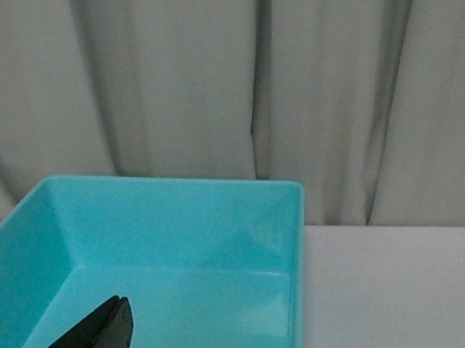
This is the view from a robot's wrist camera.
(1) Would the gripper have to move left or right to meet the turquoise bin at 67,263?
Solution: The answer is left.
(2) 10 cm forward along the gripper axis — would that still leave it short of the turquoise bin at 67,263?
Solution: yes
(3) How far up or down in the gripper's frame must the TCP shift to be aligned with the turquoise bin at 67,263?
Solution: Move 23.0 cm down.
